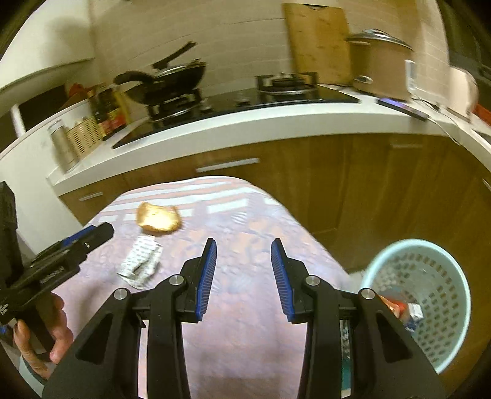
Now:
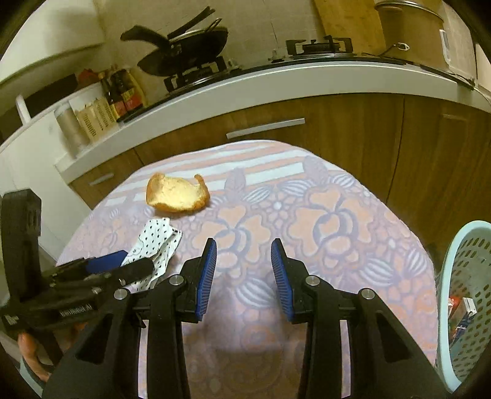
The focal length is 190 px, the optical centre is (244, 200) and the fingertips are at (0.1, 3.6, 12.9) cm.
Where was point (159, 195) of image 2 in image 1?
[146, 218]
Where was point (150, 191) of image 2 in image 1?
[139, 215]
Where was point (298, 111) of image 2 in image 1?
[254, 152]
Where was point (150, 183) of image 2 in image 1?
[140, 209]
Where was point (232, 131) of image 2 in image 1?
[200, 167]
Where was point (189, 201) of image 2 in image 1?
[167, 224]
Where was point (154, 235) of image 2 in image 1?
[143, 248]
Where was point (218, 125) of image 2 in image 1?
[189, 161]
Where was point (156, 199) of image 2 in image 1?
[144, 221]
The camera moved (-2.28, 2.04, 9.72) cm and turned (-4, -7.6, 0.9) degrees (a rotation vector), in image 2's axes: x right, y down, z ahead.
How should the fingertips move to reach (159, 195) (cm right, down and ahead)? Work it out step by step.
Match in image 1: (146, 218)
Lens distortion: too large to triangulate
Estimated depth: about 23.0 cm
Right of the camera: about -11.2 cm
Down from the camera: about -0.7 cm
From the fingertips = (right, down, depth) - fingertips = (-11.2, -0.7, 23.0) - (0.1, 3.6, 12.9) = (-11.3, -4.3, 10.1) cm
Is that point where the fingertips would close? no
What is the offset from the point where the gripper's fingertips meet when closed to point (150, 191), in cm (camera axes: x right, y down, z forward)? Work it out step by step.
Match in image 1: (139, 215)
Lens distortion: too large to triangulate
Estimated depth: about 22.9 cm
Right of the camera: about -12.5 cm
Down from the camera: about -1.2 cm
From the fingertips = (right, down, depth) - fingertips = (-12.5, -1.2, 22.9) - (0.1, 3.6, 12.9) = (-12.6, -4.8, 10.0) cm
Is that point where the fingertips would close? no
